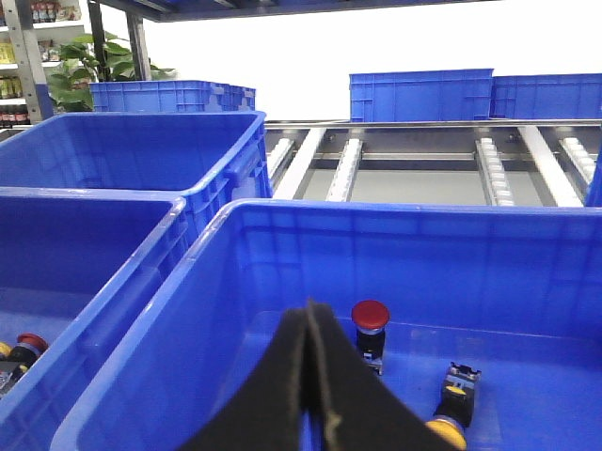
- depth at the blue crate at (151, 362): 35.9 cm
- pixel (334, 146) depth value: 116.2 cm
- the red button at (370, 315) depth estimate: 47.0 cm
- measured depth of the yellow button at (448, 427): 40.7 cm
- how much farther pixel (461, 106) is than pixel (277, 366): 134.0 cm
